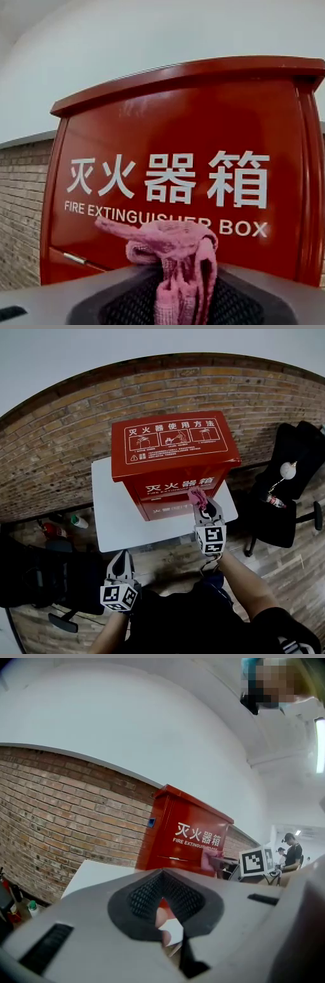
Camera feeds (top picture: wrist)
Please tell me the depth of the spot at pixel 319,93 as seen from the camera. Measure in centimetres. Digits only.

43

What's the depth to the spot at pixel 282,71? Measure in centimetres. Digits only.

12

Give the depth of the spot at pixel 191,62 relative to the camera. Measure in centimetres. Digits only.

16

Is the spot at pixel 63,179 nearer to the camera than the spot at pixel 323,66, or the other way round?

spot at pixel 323,66

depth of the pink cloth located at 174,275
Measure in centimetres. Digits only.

8

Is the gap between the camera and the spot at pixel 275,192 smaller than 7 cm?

No

